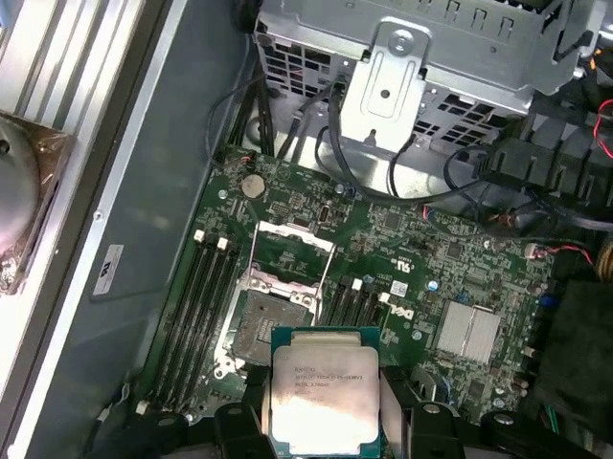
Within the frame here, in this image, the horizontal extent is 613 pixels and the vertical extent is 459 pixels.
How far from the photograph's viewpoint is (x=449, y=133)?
1.044 ft

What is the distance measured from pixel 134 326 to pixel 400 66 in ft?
0.866

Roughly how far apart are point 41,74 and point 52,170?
101 mm

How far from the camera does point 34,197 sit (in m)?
0.339

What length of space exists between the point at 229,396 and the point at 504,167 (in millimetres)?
275

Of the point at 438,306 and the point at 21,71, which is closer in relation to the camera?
the point at 438,306

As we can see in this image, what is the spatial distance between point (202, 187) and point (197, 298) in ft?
0.310

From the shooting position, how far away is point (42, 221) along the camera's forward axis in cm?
35.1

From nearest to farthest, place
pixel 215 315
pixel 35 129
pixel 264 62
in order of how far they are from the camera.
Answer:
pixel 264 62, pixel 215 315, pixel 35 129

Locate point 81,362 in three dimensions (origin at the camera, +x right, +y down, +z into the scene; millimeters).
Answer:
(-131, 76, 222)

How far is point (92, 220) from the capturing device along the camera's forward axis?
0.179m

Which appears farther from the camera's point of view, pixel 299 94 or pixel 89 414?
pixel 299 94

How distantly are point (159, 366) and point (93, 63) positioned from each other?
0.957ft

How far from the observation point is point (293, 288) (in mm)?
312

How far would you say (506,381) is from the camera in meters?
0.317

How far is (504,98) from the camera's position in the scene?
0.252 metres

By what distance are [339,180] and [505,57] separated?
0.147 meters

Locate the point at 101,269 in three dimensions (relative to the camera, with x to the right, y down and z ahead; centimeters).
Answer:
(-11.2, 2.0, 20.9)

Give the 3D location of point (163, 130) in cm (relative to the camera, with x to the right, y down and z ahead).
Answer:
(-8.0, -5.9, 21.5)

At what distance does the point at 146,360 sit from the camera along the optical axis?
32.1 centimetres

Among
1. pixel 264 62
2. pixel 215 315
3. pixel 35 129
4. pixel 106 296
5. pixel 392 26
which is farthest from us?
pixel 35 129

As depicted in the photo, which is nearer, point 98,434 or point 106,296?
point 106,296

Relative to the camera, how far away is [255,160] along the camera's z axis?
325mm
